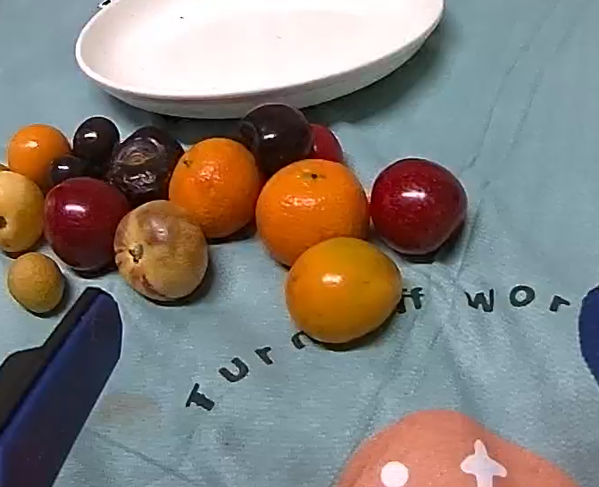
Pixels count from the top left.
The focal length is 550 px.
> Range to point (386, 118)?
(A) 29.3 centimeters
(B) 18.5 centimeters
A
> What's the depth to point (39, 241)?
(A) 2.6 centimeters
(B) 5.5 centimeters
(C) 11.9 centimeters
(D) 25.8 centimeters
D
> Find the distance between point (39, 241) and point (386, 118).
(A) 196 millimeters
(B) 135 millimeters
A
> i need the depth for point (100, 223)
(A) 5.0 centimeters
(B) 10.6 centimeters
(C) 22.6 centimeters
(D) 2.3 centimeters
C
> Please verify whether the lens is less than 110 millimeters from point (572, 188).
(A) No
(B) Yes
A
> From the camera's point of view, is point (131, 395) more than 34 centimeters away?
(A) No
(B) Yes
A
